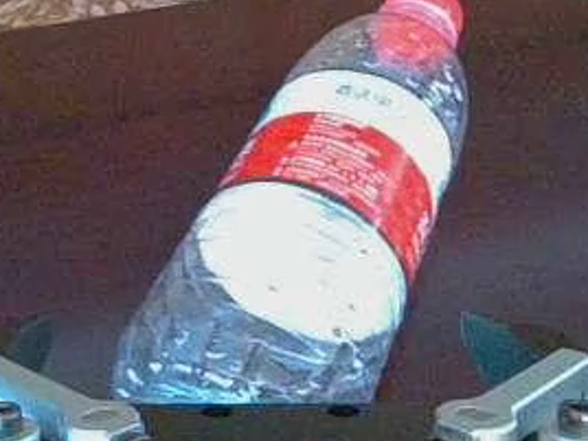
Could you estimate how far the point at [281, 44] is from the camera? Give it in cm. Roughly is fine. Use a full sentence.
The point at [281, 44] sits 38 cm from the camera.
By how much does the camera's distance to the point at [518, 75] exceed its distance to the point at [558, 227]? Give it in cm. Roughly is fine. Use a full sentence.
The range offset of the point at [518, 75] beyond the point at [558, 227] is 6 cm.
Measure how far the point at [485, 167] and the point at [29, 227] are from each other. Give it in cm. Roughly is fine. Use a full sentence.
The distance of the point at [485, 167] from the point at [29, 227] is about 17 cm.
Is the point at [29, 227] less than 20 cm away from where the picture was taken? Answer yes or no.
No.
